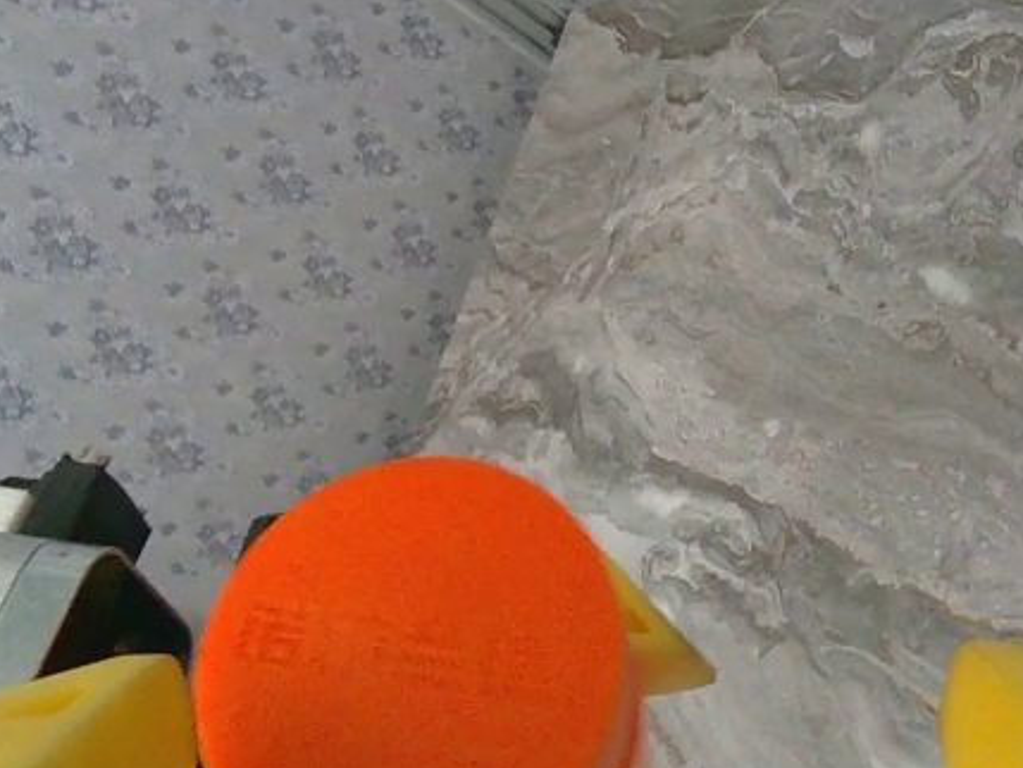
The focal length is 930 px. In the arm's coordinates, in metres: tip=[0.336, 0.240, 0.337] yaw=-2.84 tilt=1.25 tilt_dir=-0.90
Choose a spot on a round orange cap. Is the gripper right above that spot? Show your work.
Round orange cap: pixel (416, 664)
Where the gripper would land: (567, 694)
Error right in the picture ~ -0.012 m
Error up in the picture ~ 0.004 m
Picture right, in the arm's axes = (cos(yaw), sin(yaw)) = (cos(-2.84), sin(-2.84)) = (-0.955, -0.297)
Picture up, in the arm's axes = (-sin(yaw), cos(yaw)) = (0.297, -0.955)
Move = error right * picture right + error up * picture up = -0.012 * (-0.955, -0.297) + 0.004 * (0.297, -0.955) = (0.013, 0.000) m
Target = tip + move = (0.336, 0.240) + (0.013, 0.000) = (0.349, 0.240) m
Distance to move = sqrt(0.013**2 + 0.000**2) = 0.013 m
Lined up (within 0.02 m)? 0.013 < 0.02, so yes
